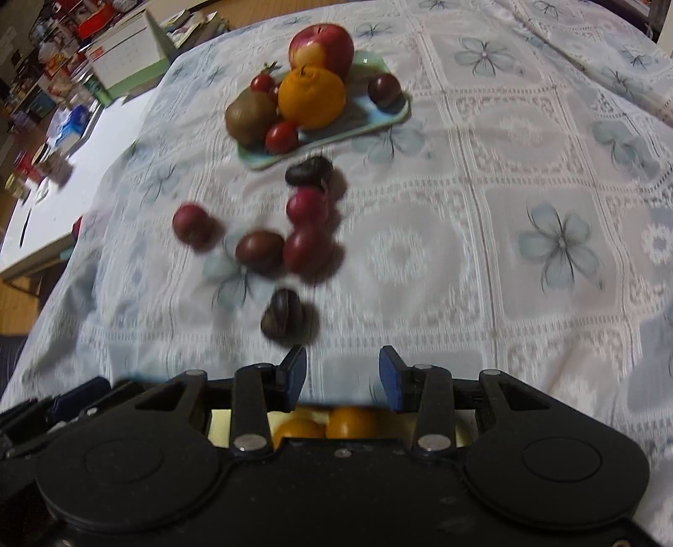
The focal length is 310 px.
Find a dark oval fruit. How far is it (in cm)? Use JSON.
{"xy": [260, 249], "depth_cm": 24.0}
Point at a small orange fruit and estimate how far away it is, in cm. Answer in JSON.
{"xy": [311, 94], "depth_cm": 25.4}
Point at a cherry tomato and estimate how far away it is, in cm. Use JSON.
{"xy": [281, 139], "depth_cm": 28.2}
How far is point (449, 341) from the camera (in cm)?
20.7
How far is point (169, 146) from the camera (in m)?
0.36
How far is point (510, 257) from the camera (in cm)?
21.2
